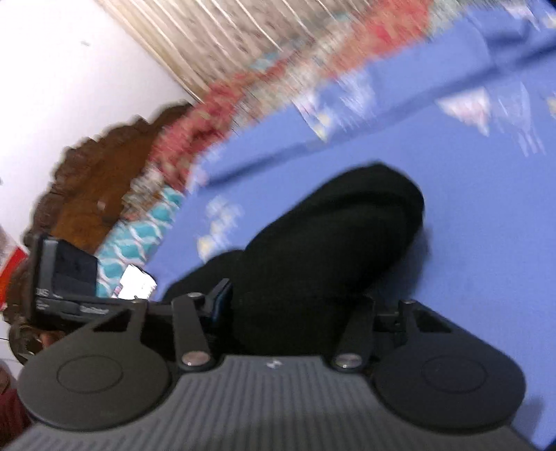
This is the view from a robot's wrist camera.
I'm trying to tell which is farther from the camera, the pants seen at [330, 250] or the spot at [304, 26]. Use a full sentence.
From the camera's viewpoint, the farther of the pants seen at [330, 250] and the spot at [304, 26] is the spot at [304, 26].
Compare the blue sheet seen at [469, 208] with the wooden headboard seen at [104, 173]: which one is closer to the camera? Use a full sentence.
Between the blue sheet seen at [469, 208] and the wooden headboard seen at [104, 173], the lens is nearest to the blue sheet.
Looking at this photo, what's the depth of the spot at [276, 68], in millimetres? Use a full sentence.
In this image, the depth of the spot at [276, 68] is roughly 1061 mm.
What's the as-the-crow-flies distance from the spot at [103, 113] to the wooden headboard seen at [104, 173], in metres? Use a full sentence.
The wooden headboard seen at [104, 173] lies at a distance from the spot at [103, 113] of about 0.482 m.
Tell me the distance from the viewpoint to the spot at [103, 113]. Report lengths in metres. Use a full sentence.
Along the camera's viewing axis, the spot at [103, 113] is 1.216 m out.
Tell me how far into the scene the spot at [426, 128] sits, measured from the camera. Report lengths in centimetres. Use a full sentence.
In this image, the depth of the spot at [426, 128] is roughly 29.8 cm.
